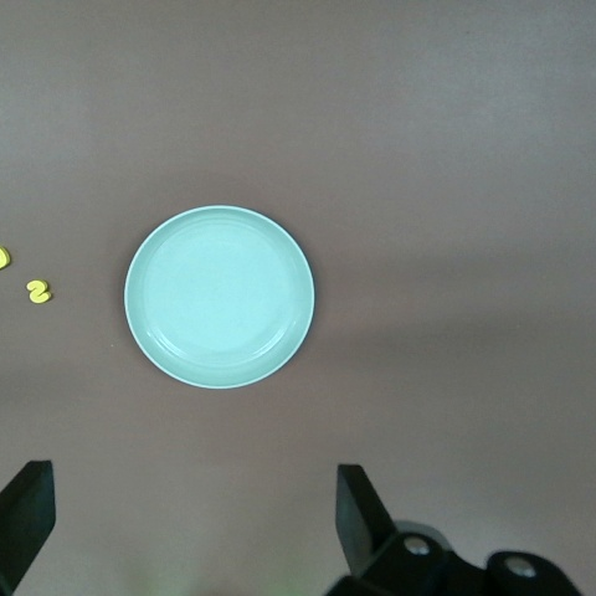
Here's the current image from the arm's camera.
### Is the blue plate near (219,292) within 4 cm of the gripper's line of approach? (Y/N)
Y

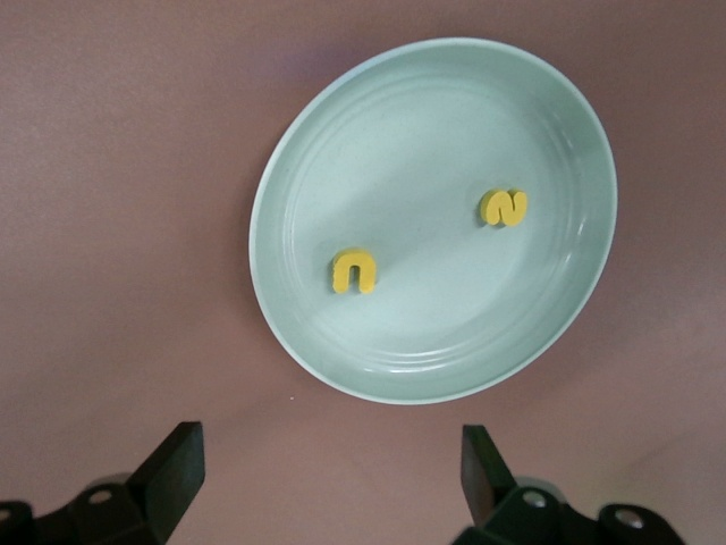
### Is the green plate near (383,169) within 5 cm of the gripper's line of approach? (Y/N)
N

